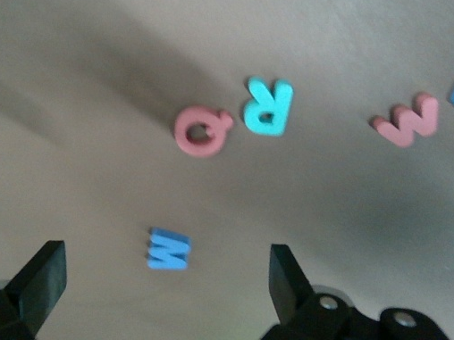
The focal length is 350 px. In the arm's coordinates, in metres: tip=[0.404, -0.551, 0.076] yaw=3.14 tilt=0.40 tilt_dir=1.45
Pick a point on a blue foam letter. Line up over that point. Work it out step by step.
Blue foam letter: at (265, 112)
Spot straight below the gripper: (181, 161)
Gap right in the image ≈ 0.055 m
Gap up in the image ≈ 0.038 m
Image right, in the arm's axes = (cos(yaw), sin(yaw)) = (cos(3.14), sin(3.14)) = (-1.000, 0.002)
Image up, in the arm's axes = (-sin(yaw), cos(yaw)) = (-0.002, -1.000)
Move = gap right * image right + gap up * image up = 0.055 * (-1.000, 0.002) + 0.038 * (-0.002, -1.000) = (-0.055, -0.038) m
Goal = tip + move = (0.404, -0.551) + (-0.055, -0.038) = (0.349, -0.589) m
Distance to move = sqrt((-0.055)^2 + (-0.038)^2) = 0.067 m
Lined up to begin with (within 0.02 m)? 0.067 >= 0.02, so no
